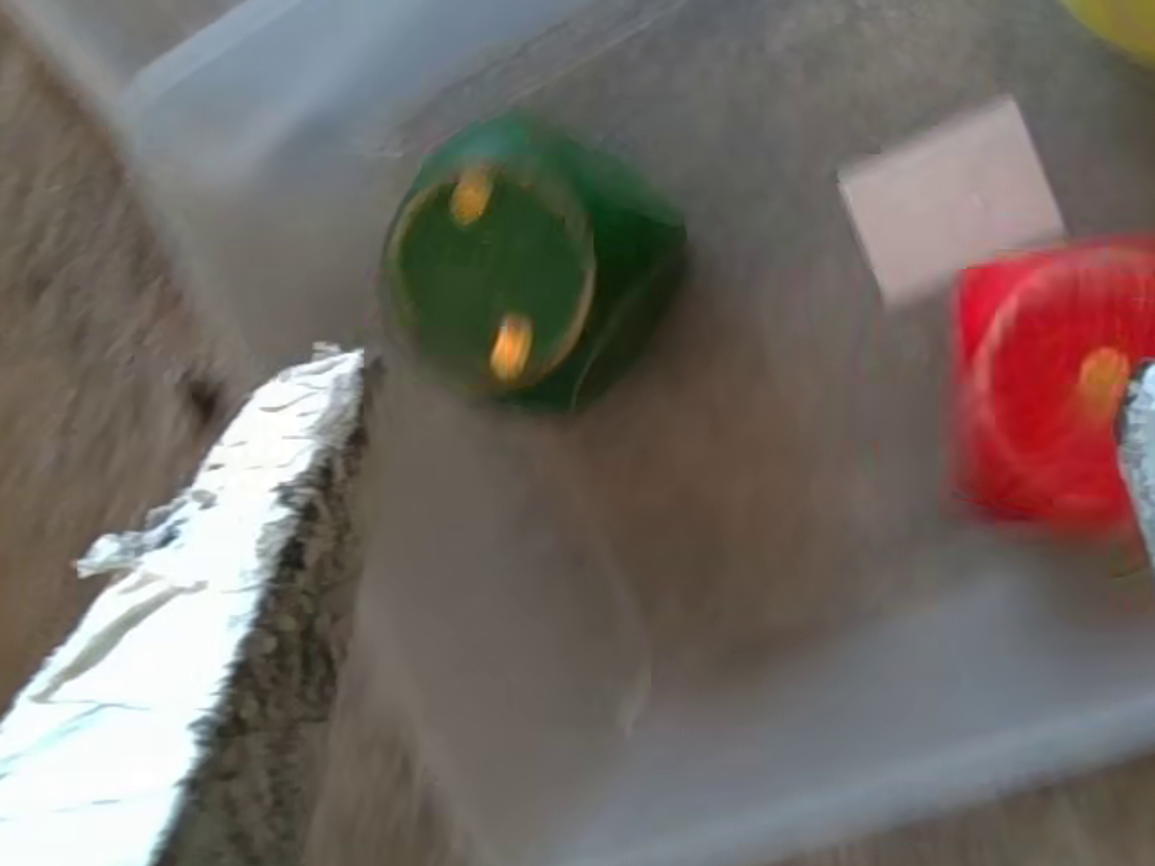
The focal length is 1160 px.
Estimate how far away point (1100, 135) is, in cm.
25.4
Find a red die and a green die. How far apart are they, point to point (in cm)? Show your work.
Red die: at (1091, 372), depth ≈ 22.2 cm
Green die: at (528, 259), depth ≈ 24.1 cm
Difference across the image ≈ 11.4 cm
Depth difference = 24.1 − 22.2 = 1.9 cm
Distance = √(difference across the image² + depth difference²) = √(11.4² + 1.9²) = 11.6 cm
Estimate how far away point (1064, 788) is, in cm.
28.0
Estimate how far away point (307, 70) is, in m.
0.31
